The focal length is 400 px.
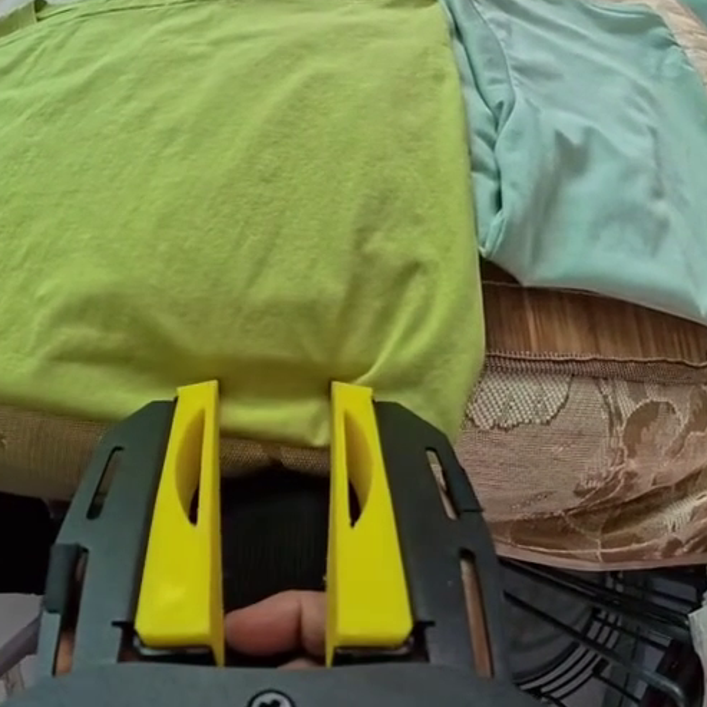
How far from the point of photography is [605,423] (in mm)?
220

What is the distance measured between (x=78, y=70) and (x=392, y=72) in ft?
0.889

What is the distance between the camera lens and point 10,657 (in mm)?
377

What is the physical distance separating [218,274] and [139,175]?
0.103 meters

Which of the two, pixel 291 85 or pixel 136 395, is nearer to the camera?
pixel 136 395

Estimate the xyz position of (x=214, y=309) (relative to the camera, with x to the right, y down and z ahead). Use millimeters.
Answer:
(-67, -23, 187)

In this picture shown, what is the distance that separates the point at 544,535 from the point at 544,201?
0.780 ft

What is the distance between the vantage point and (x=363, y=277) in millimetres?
199

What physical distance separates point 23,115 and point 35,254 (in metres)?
0.173

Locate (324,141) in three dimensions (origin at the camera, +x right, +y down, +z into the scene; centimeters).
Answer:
(-1.3, -12.9, 22.8)

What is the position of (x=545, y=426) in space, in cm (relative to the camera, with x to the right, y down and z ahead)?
(10.9, 3.8, 21.4)

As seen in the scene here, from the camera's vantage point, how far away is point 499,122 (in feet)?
0.778

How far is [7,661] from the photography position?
0.365 m

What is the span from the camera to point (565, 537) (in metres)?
0.277

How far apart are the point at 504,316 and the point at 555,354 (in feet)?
0.122

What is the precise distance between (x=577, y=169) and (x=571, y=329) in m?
0.116

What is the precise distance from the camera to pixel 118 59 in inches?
10.18

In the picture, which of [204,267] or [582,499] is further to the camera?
[582,499]

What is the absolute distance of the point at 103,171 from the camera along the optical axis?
21.9 centimetres

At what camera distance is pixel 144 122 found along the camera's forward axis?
23.7 centimetres
